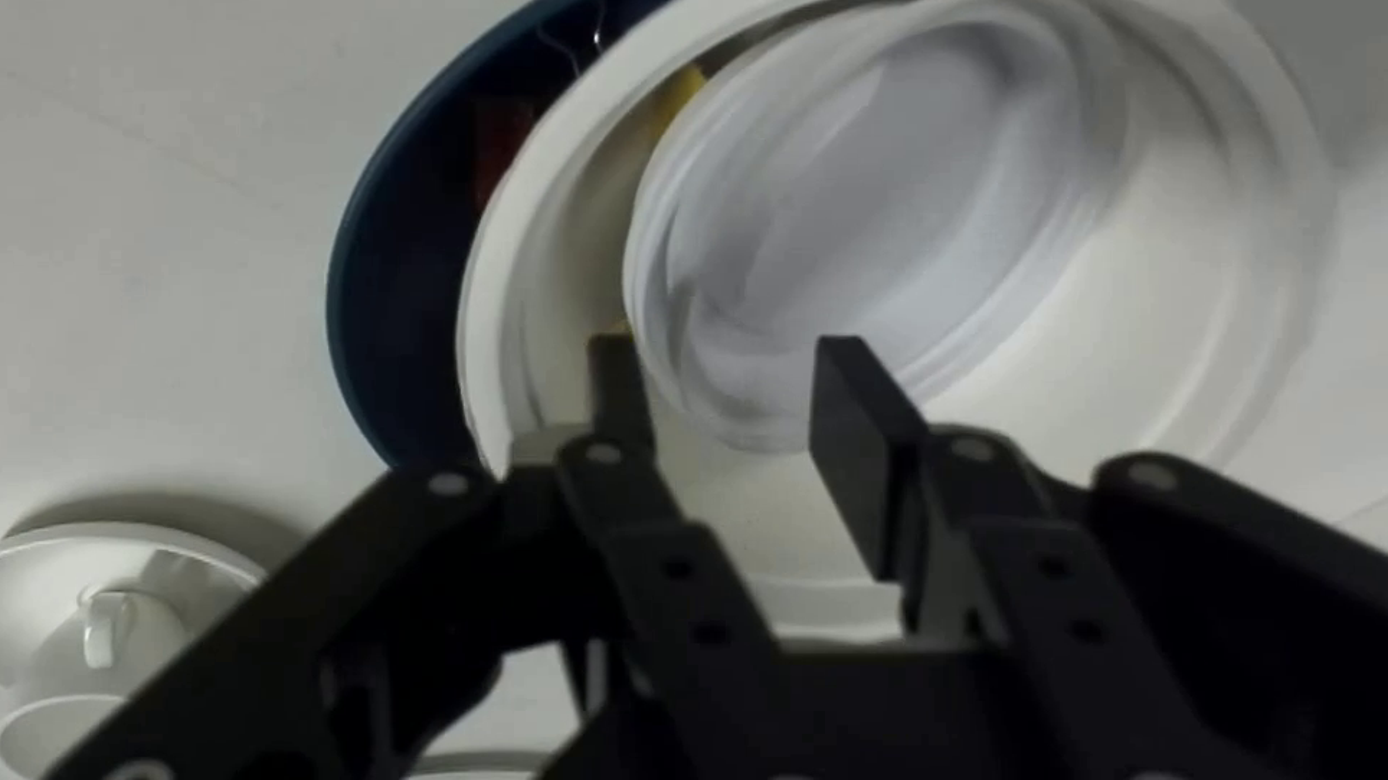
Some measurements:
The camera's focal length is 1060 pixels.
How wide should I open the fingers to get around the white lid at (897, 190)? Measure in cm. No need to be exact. approx. 10 centimetres
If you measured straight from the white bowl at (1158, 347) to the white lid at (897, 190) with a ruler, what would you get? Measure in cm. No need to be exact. approx. 6 centimetres
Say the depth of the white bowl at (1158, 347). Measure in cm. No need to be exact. approx. 21 centimetres
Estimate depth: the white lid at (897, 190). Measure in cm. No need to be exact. approx. 21 centimetres
